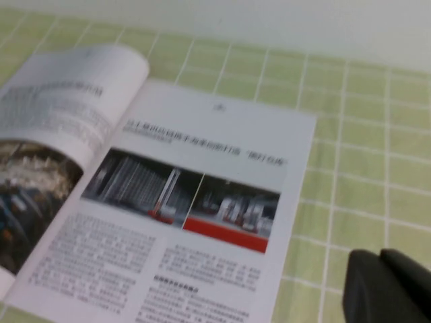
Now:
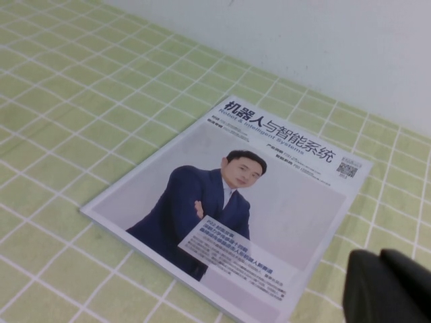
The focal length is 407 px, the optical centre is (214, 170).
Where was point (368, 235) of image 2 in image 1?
[329, 225]
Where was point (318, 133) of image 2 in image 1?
[253, 100]
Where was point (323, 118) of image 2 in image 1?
[256, 78]
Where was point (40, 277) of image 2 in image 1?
out of view
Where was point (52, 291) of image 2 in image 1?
out of view
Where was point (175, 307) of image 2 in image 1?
out of view
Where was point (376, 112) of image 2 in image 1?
[316, 50]
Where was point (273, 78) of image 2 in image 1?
[189, 40]
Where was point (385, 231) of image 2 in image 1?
[348, 212]
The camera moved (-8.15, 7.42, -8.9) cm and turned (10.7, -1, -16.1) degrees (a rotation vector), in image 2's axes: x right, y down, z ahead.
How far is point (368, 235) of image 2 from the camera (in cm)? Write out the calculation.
In image 1: (329, 225)
Lens distortion: small
With the camera's turn undone = (329, 225) rotated by (-10.7, 1, 16.1) degrees = (311, 338)
Disparity in y = 338 - 235 = 103 px
Pixels from centre = 338 - 170 = 168 px
Depth = (focal length · move down - pixels from centre · move ahead) / disparity = (407 · 7.42 - 168 · (-8.9)) / 103 = (3019.94 - (-1495.2)) / 103 = 4515.14 / 103 = 43.8 cm
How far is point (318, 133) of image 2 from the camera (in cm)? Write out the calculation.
In image 1: (253, 100)
Lens distortion: small
With the camera's turn undone = (253, 100) rotated by (-10.7, 1, 16.1) degrees = (267, 190)
Disparity in y = 190 - 133 = 57 px
Pixels from centre = 190 - 170 = 20 px
Depth = (focal length · move down - pixels from centre · move ahead) / disparity = (407 · 7.42 - 20 · (-8.9)) / 57 = (3019.94 - (-178)) / 57 = 3197.94 / 57 = 56.1 cm
